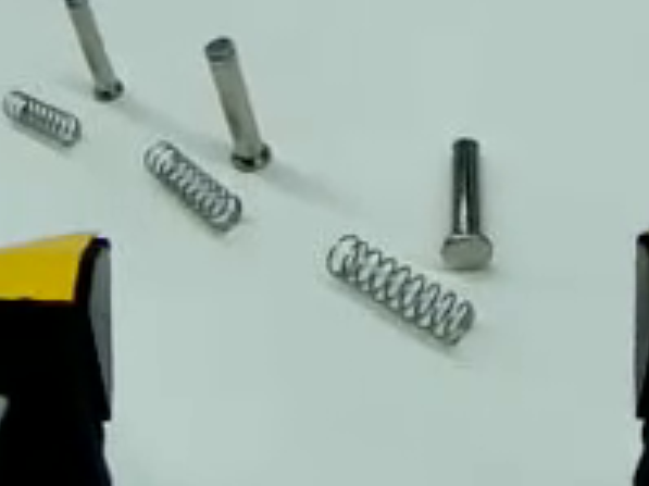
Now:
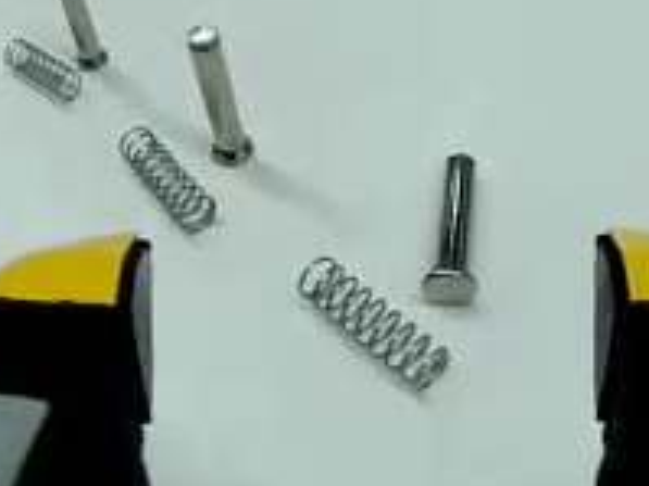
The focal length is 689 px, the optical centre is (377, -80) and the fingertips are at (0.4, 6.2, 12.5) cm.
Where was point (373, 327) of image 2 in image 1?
[401, 293]
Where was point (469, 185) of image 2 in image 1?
[477, 164]
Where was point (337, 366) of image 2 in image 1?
[365, 334]
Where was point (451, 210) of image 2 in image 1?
[462, 186]
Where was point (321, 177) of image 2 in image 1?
[337, 173]
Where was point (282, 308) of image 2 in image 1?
[310, 286]
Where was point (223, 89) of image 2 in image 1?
[241, 99]
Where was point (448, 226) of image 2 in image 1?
[460, 199]
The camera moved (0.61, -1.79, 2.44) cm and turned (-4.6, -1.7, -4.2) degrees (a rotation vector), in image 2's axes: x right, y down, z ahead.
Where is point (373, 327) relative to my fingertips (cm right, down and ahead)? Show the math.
In image 1: (401, 293)
Lens distortion: too large to triangulate
Depth by eye: about 18.1 cm
Right of the camera: about -0.1 cm
Down from the camera: about 12.2 cm
Offset = (right, down, depth) - fingertips = (-0.1, 12.2, 18.1) - (0.4, 6.2, 12.5) = (-0.5, 6.0, 5.6) cm
Is that point where the fingertips would close? no
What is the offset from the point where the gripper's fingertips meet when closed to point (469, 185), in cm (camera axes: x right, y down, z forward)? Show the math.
In image 1: (477, 164)
Lens distortion: noticeable, but triangulation still works here
Corrected for the turn = (477, 164) rotated by (4.6, 1.7, 4.2) degrees = (479, 111)
Shift in y = 111 - 185 = -74 px
Pixels from centre = 111 - (-80) = 191 px
Depth = (focal length * move down - pixels from centre * move ahead) / shift = (689 * (-1.79) - 191 * 2.44) / (-74) = (-1233.31 - 466.04) / (-74) = -1699.35 / (-74) = 23.0 cm
Right of the camera: about 3.3 cm
Down from the camera: about 9.4 cm
Offset = (right, down, depth) - fingertips = (3.3, 9.4, 23.0) - (0.4, 6.2, 12.5) = (2.9, 3.2, 10.5) cm
Is that point where the fingertips would close? no
